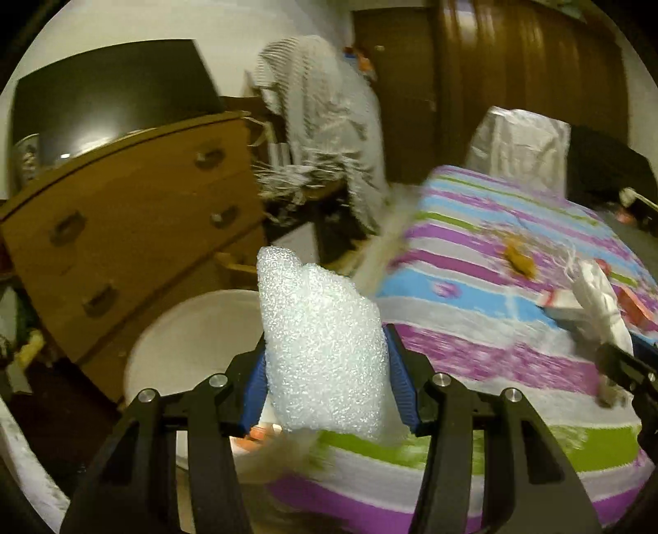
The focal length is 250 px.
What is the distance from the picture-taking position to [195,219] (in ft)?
1.975

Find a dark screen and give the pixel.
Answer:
(111,103)

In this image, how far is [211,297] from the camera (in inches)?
12.89

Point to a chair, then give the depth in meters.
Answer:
(329,123), 1.140 meters

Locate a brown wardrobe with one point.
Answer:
(514,82)

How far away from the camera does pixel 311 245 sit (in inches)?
43.00

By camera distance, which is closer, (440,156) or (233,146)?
(233,146)

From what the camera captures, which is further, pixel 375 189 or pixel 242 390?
pixel 375 189

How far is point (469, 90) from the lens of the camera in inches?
52.75

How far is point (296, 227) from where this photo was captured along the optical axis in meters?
0.998

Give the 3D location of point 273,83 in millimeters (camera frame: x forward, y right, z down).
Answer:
(1072, -317, -1041)

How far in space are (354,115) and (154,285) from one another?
1334 millimetres

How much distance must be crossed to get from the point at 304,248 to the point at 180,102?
2.609 ft

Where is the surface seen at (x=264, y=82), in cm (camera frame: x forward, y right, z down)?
(104.3, -36.2, -103.3)

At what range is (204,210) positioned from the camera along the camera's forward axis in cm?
62.2

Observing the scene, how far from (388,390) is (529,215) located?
844mm

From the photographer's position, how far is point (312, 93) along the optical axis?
1.070m

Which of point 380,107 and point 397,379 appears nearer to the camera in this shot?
point 397,379

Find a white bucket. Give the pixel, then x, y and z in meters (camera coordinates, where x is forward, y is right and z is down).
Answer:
(193,333), at (0.322, -0.200, 0.088)

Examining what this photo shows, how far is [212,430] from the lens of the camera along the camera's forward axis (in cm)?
5.2

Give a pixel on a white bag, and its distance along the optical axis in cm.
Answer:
[518, 144], 106.6 cm

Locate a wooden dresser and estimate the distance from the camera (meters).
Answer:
[136,230], 0.446 meters

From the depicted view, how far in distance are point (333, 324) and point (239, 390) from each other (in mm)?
44
